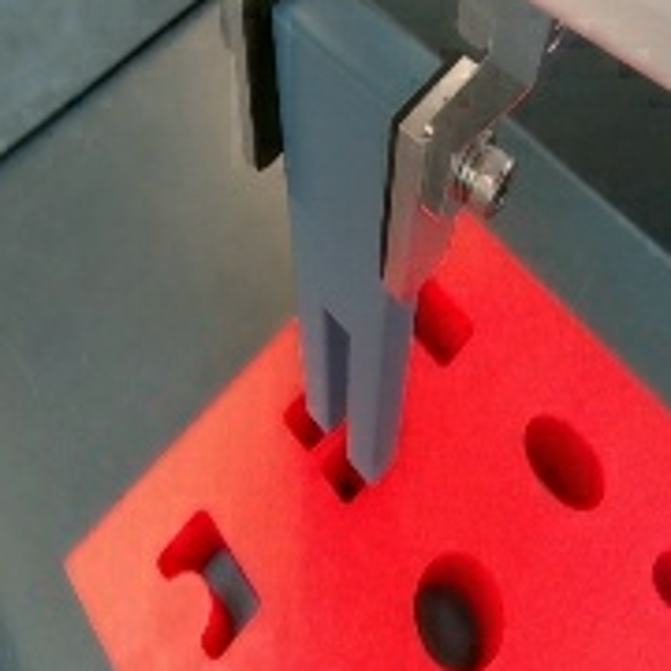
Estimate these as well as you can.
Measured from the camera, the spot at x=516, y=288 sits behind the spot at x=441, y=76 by 17.8 centimetres.
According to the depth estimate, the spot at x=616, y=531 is 24.6 centimetres from the camera.
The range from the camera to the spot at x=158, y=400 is 32.4 centimetres.
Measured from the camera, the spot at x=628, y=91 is 32.6 centimetres away.
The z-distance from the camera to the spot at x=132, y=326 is 34.2 centimetres.
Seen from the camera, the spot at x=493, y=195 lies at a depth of 10.6 centimetres.
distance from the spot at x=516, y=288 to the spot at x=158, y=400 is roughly 19.7 centimetres
